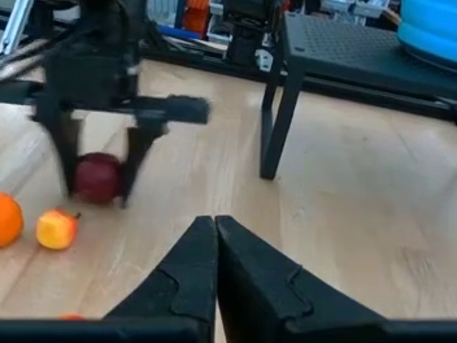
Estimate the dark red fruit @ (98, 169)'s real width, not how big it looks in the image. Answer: 1.6 inches.
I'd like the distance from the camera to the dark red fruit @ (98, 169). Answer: 14.3 inches.
